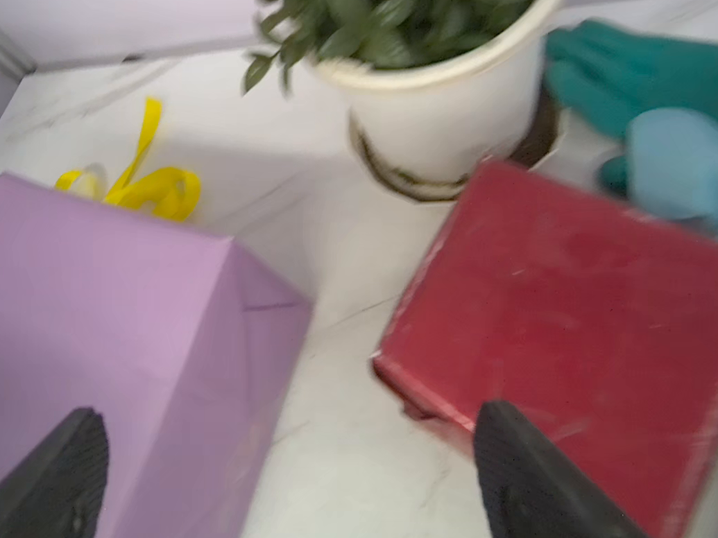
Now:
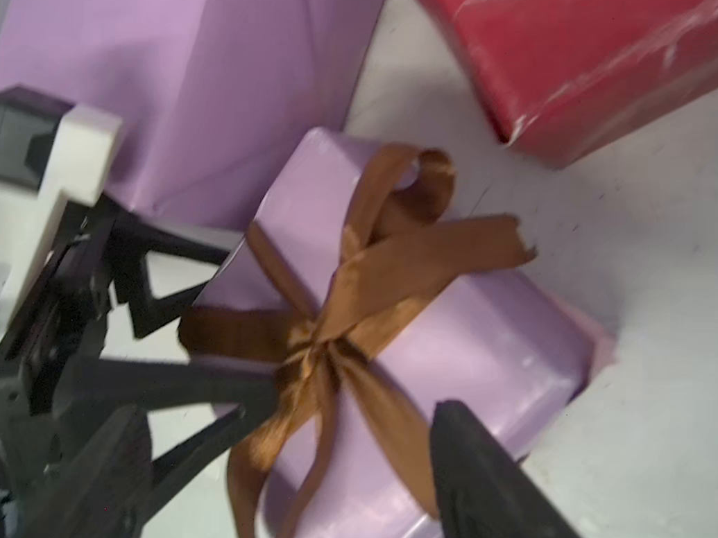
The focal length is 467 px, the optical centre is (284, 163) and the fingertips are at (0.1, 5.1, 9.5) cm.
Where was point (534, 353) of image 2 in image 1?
out of view
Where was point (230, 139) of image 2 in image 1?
[174, 515]
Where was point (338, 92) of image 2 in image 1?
[267, 427]
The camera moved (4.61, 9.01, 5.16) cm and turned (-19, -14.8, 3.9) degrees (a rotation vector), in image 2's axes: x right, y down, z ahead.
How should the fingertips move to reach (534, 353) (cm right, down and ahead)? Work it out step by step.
Match in image 1: out of view, so can't triangulate
Depth: about 14.9 cm
Right of the camera: about 8.0 cm
Down from the camera: about 5.7 cm
Offset = (right, down, depth) - fingertips = (8.0, 5.7, 14.9) - (0.1, 5.1, 9.5) = (7.9, 0.6, 5.4) cm
Would the fingertips close on that exact spot? no
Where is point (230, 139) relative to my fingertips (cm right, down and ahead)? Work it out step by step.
Match in image 1: (174, 515)
Lens distortion: small, but non-square pixels can throw off triangulation
Depth: about 22.4 cm
Right of the camera: about -2.6 cm
Down from the camera: about -1.0 cm
Offset = (right, down, depth) - fingertips = (-2.6, -1.0, 22.4) - (0.1, 5.1, 9.5) = (-2.7, -6.1, 12.9) cm
Would the fingertips close on that exact spot? no
